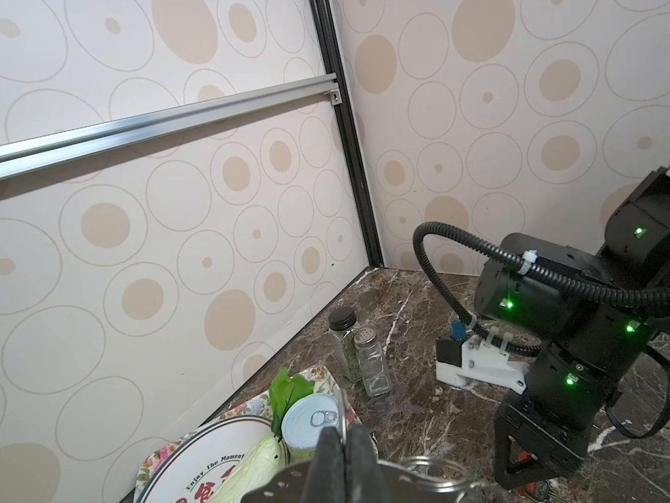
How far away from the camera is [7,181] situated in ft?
1.29

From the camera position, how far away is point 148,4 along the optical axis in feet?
1.62

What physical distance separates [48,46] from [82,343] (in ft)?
1.14

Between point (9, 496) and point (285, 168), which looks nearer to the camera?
point (9, 496)

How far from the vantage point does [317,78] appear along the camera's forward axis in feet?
2.36

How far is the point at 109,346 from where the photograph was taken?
48.0cm

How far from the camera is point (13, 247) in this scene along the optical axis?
1.315 ft

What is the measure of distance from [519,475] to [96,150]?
575 millimetres

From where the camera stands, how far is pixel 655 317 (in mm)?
211

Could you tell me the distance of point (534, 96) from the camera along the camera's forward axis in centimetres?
57.4

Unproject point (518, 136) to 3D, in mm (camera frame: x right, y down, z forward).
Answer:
(340, -198, 613)

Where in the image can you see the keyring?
(541, 492)

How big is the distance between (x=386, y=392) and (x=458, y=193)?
43.7 centimetres

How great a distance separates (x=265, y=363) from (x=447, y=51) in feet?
2.15

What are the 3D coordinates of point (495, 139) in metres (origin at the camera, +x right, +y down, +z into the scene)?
(0.309, -0.201, 0.640)

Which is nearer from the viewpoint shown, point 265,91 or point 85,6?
point 85,6

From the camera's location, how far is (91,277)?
461mm

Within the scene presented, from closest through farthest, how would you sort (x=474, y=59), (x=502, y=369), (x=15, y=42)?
(x=502, y=369) → (x=15, y=42) → (x=474, y=59)
